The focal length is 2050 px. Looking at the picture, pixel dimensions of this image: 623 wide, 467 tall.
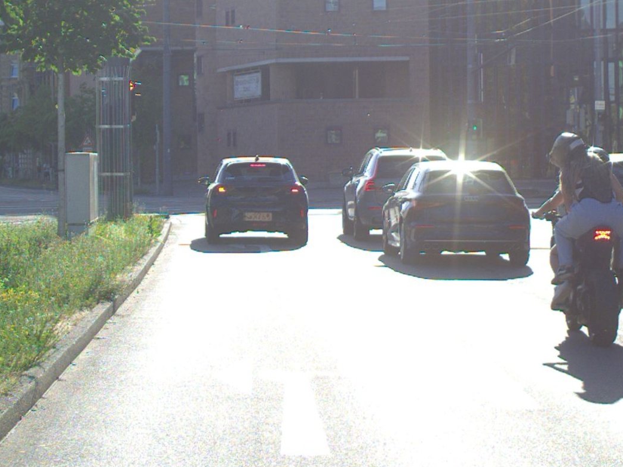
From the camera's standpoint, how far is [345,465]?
10.1 m

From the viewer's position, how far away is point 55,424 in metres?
11.3

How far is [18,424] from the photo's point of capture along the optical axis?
10874mm

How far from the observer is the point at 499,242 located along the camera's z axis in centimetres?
2744

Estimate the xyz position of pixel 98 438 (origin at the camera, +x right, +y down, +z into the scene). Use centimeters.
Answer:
(-113, 107, 1083)

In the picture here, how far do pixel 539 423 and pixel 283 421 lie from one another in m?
1.45

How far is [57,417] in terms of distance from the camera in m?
11.9

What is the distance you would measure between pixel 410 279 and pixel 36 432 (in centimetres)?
1392

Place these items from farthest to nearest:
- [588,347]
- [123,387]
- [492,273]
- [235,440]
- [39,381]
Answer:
1. [492,273]
2. [588,347]
3. [123,387]
4. [39,381]
5. [235,440]

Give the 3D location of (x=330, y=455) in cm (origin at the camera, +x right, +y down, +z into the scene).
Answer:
(9, 112, 1046)

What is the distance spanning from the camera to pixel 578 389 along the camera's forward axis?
44.3 ft

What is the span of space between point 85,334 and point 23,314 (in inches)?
43.9

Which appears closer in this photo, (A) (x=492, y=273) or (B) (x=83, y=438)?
(B) (x=83, y=438)

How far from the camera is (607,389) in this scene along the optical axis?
1352cm

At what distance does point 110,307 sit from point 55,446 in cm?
778

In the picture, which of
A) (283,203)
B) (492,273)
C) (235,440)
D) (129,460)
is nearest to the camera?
(129,460)

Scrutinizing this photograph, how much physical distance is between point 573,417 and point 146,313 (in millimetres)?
7704

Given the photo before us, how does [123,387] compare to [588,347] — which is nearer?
[123,387]

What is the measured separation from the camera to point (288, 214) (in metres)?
34.0

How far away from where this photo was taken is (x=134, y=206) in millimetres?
39155

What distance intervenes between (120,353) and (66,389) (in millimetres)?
2432

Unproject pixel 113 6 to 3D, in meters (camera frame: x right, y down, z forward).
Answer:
(-2.81, -3.20, 28.90)

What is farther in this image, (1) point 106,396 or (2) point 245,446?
(1) point 106,396
